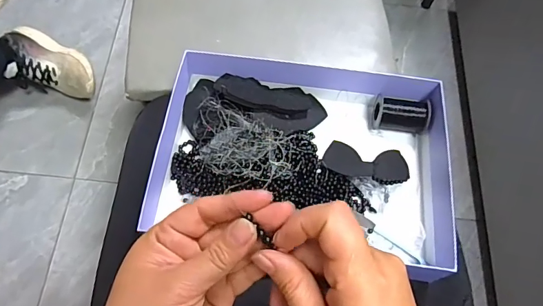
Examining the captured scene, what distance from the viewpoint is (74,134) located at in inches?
38.61

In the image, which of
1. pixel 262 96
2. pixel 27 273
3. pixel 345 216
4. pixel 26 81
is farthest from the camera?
pixel 26 81

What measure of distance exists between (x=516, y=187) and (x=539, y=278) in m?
0.190

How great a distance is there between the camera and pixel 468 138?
3.262 feet

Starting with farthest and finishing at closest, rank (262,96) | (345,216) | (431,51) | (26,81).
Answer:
(431,51) → (26,81) → (262,96) → (345,216)

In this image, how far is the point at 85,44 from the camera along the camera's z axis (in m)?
1.077

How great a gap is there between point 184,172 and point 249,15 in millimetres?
279

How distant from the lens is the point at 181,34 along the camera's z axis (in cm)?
57.6

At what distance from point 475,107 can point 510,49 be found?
0.491 ft

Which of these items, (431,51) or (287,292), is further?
(431,51)

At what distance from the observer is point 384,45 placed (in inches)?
23.35

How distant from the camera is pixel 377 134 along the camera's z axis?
0.489 meters

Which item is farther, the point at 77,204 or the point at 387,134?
the point at 77,204

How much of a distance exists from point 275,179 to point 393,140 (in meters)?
0.159

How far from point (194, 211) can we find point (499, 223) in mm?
810

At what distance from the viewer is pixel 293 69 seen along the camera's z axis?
487 millimetres

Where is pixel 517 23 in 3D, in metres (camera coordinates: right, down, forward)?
(0.552, -0.290, 0.910)

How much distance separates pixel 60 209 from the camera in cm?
91.6

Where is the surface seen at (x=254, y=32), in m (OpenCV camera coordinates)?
(-0.024, -0.175, 0.585)

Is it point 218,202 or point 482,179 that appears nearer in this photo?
point 218,202

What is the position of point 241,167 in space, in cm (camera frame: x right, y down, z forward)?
(-3.1, 1.5, 42.3)

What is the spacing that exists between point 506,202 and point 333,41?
541mm

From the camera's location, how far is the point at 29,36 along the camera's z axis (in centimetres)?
97.1
